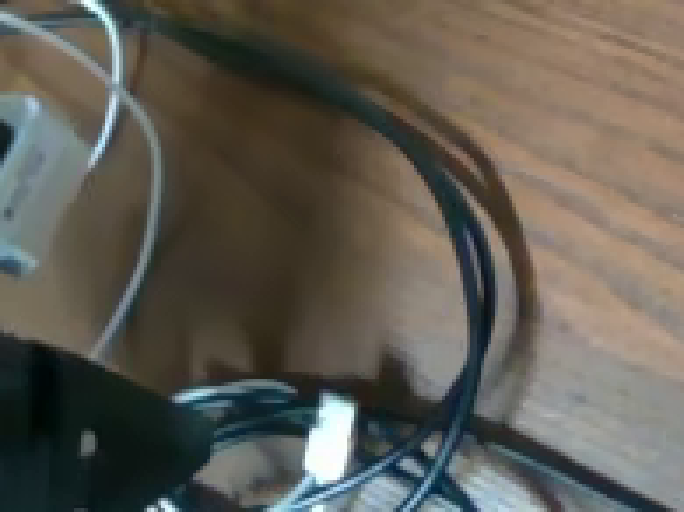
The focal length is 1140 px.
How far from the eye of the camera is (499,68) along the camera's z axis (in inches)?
14.50

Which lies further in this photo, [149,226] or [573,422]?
[149,226]

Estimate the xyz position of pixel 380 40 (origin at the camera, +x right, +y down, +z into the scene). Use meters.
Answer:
(0.013, -0.074, 0.386)

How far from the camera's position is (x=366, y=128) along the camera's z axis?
0.38 meters

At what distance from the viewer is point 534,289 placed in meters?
0.36

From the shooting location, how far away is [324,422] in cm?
36.7

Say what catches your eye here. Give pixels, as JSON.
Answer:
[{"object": "black cables", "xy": [471, 254]}]

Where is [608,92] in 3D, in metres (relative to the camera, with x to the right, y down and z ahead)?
(0.083, -0.051, 0.354)

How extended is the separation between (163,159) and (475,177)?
4.66 inches

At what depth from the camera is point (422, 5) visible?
1.250ft

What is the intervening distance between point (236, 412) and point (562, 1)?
17.2 cm

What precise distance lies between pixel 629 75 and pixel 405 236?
0.09m

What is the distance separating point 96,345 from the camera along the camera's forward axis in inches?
16.41

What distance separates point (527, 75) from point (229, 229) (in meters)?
0.12

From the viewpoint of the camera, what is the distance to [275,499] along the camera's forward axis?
1.246 ft

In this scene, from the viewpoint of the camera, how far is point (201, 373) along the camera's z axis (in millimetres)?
399
